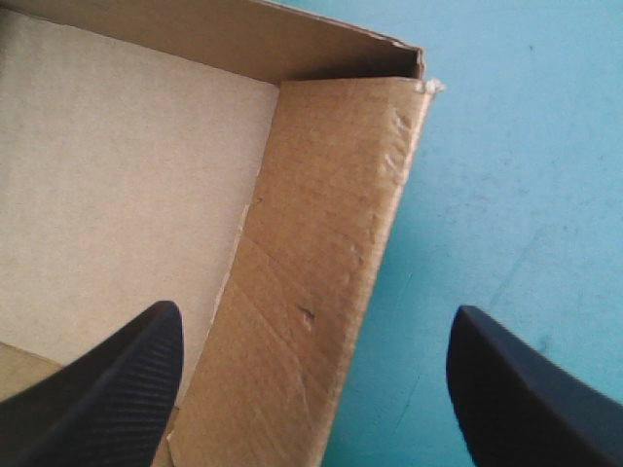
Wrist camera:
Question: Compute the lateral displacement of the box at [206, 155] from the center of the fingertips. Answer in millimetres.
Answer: 55 left

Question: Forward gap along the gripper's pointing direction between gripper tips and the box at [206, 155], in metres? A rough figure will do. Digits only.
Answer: 0.14

